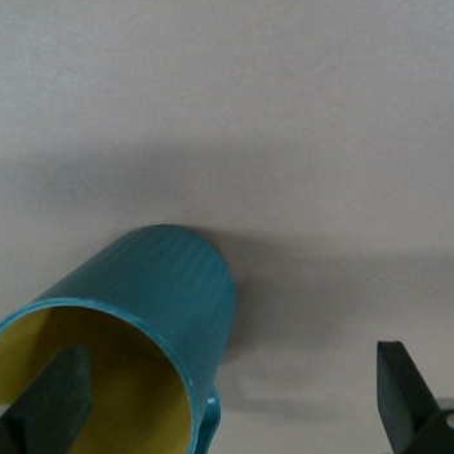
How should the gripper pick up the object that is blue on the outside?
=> Put one finger inside the opening and the other outside, then close gently on the wall.
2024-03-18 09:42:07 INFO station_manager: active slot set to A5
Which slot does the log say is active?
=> Slot A5
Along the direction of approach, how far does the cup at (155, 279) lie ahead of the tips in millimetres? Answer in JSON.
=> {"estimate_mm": 27}
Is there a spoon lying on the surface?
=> No, there is no spoon in view.
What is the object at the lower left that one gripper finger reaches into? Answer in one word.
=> Mug
